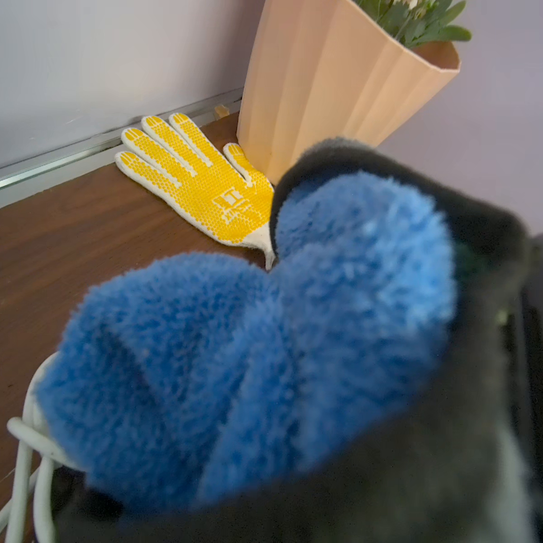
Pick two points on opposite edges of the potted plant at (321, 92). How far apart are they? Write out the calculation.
Real size ≈ 18.7 cm
Opposite edges: (244, 92), (437, 92)
Size in pixels = 437 − 244 = 193 px
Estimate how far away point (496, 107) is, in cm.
37.6
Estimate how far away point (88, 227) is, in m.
0.272
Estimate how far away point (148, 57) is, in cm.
28.9
